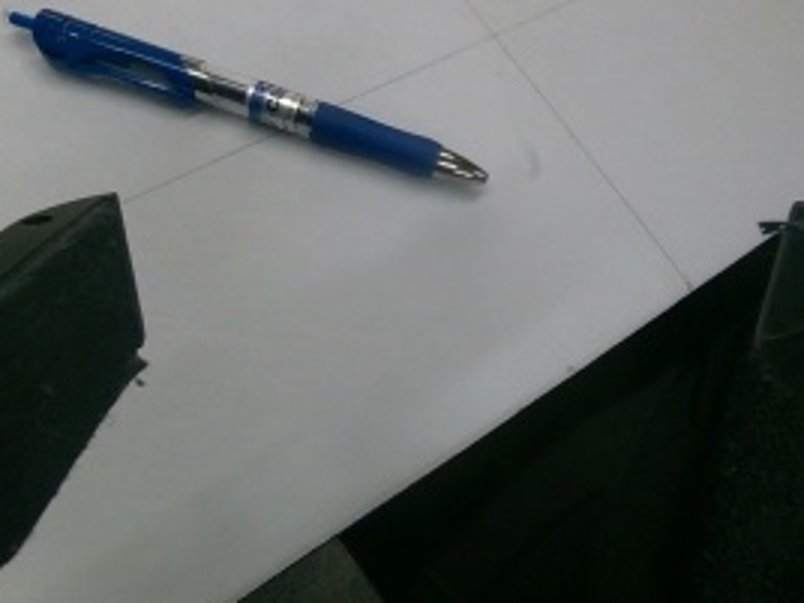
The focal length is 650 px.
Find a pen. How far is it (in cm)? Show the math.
Position in the image: (85, 49)
Edge pixels: (16, 26), (480, 182)
Span in pixels = √((480 − 16)² + (182 − 26)²) = 490 px
Physical span ≈ 14.8 cm
Distance = focal length × physical span / span in pixels = 650 × 14.8 / 490 = 19.6 cm
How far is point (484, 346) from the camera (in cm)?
18.3
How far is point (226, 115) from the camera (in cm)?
19.7
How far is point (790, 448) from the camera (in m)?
0.207
